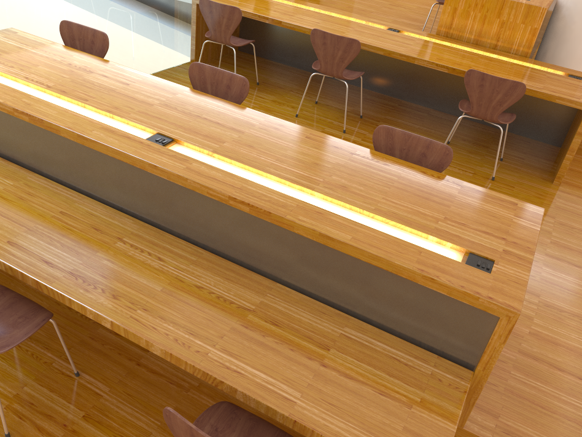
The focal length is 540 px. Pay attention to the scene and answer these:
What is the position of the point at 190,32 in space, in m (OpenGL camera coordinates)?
(-0.89, 1.64, -4.80)

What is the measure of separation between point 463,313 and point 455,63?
8.37ft

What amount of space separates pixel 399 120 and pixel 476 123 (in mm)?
703

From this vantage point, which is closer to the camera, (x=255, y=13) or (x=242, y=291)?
(x=242, y=291)

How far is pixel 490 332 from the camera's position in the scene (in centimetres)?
184

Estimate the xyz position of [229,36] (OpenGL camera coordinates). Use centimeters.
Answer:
(-48, 142, -423)

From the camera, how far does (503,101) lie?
139 inches

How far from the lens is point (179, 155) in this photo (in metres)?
2.29

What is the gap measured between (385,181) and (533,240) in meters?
0.62

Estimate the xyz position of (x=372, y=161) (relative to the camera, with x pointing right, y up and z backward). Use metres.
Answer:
(0.37, 0.26, -2.47)

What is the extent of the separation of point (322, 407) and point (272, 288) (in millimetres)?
561

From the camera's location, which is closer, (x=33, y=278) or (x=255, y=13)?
(x=33, y=278)

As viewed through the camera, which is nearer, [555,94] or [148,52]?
[555,94]

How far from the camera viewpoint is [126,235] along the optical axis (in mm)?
2300

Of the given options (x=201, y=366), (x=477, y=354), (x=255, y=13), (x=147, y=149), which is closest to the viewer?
(x=201, y=366)

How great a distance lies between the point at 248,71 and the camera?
494cm

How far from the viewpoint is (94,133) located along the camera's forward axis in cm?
235

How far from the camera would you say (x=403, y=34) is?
4376 millimetres

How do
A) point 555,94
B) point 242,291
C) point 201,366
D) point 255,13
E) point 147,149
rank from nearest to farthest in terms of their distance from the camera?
point 201,366 < point 242,291 < point 147,149 < point 555,94 < point 255,13

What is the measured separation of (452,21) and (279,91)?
4.96ft

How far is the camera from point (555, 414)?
2187 millimetres

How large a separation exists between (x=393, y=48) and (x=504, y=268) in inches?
98.9

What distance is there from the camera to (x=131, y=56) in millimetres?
4317
